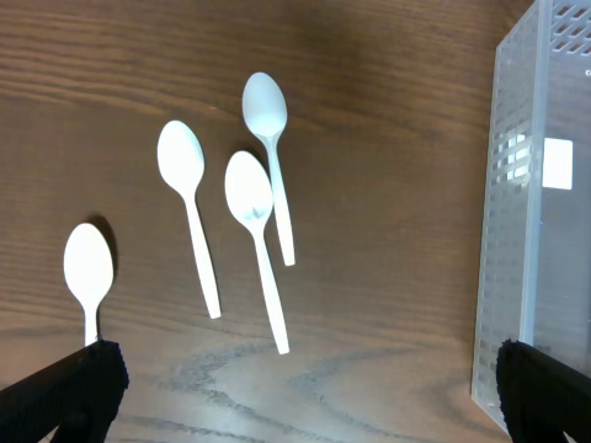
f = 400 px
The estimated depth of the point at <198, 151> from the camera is 33.8 centimeters.
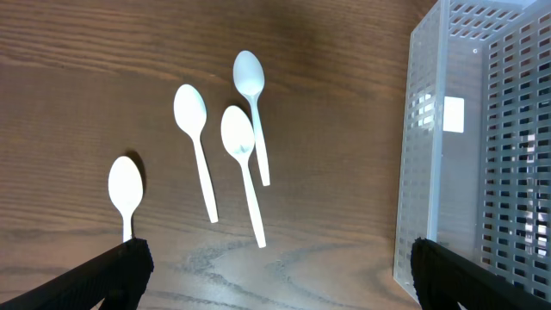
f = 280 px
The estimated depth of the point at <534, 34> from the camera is 30.0 centimeters.
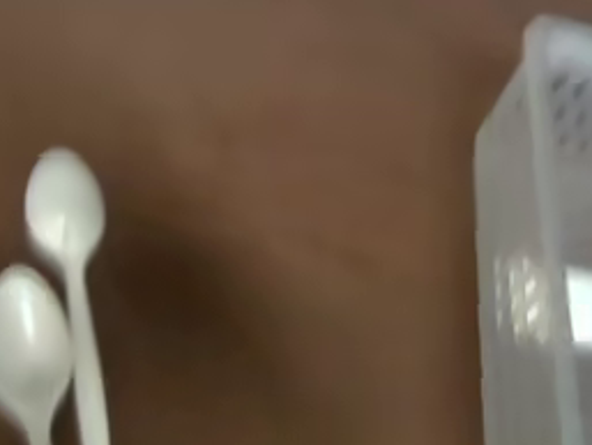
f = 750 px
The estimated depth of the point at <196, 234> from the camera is 37.9 centimeters.
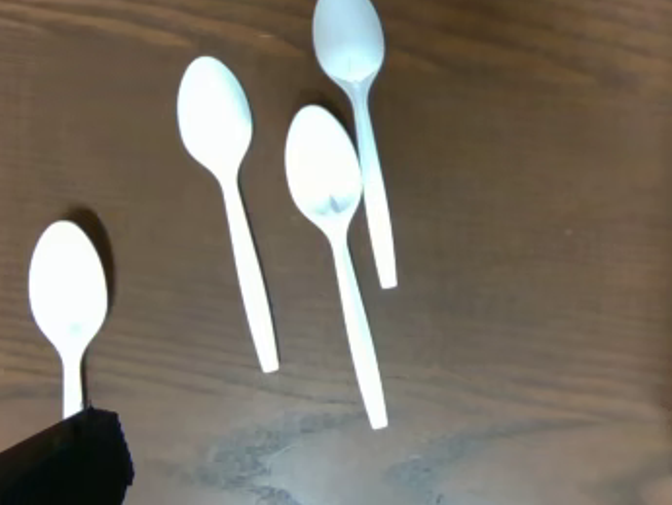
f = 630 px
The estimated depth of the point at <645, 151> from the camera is 32.8 centimeters.
